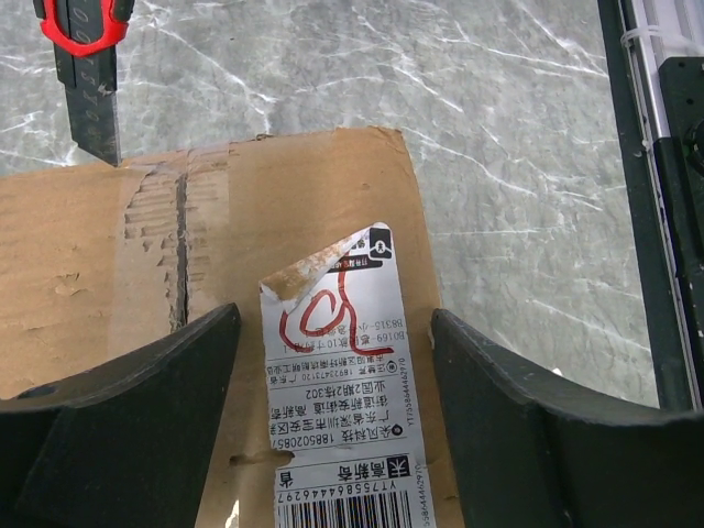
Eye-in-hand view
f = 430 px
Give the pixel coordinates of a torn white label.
(341, 418)

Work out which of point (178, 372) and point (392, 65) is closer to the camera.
point (178, 372)

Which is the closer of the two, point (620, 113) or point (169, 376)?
point (169, 376)

